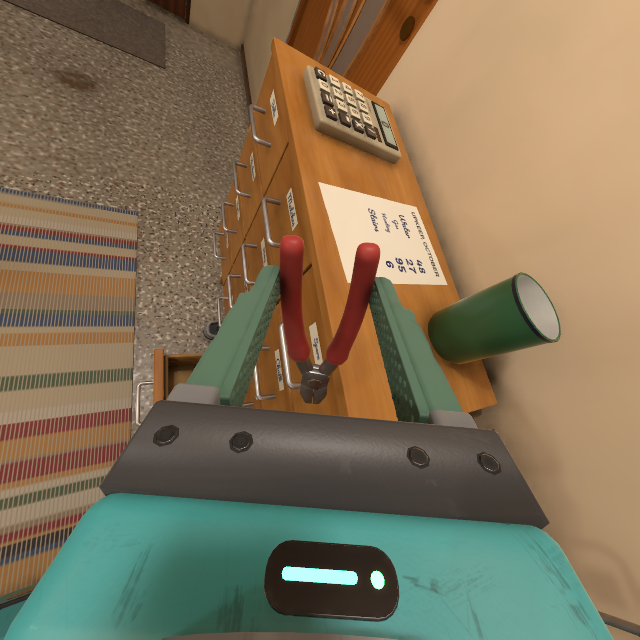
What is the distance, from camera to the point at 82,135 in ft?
3.70

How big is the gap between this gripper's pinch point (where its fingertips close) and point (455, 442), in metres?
0.12

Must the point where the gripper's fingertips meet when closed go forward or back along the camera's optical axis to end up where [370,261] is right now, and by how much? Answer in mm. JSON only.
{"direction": "back", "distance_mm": 26}

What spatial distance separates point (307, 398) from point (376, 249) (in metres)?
0.16

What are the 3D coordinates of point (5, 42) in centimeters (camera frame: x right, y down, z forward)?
(-128.4, -113.3, 110.5)

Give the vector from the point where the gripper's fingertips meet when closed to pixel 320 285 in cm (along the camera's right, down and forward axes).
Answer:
(-0.3, -2.2, 18.1)

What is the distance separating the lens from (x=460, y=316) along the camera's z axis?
14.39 inches

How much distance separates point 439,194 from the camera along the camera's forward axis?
55.6cm

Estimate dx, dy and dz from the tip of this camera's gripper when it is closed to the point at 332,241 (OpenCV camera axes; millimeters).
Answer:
(14, -88, 212)

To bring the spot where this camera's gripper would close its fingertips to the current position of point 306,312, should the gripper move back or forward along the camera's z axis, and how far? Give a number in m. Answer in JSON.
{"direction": "forward", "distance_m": 0.221}

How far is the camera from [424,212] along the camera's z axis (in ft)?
1.78

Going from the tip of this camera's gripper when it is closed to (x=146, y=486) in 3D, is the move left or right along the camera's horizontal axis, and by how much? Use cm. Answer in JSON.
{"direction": "left", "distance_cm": 3.4}

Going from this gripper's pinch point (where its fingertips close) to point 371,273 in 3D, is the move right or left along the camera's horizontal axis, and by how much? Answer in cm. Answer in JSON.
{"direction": "right", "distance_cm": 2.4}

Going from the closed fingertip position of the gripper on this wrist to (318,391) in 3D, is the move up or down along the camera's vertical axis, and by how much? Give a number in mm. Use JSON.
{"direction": "down", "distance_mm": 87}

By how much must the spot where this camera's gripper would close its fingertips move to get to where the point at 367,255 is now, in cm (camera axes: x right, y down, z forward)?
(2.1, -1.1, -2.7)

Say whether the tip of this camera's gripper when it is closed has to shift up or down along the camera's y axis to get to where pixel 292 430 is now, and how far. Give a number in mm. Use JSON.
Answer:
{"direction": "down", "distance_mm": 46}

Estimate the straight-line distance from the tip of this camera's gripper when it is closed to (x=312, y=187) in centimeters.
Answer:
29.0

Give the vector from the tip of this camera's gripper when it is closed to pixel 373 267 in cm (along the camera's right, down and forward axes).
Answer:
(2.5, -0.6, -2.3)
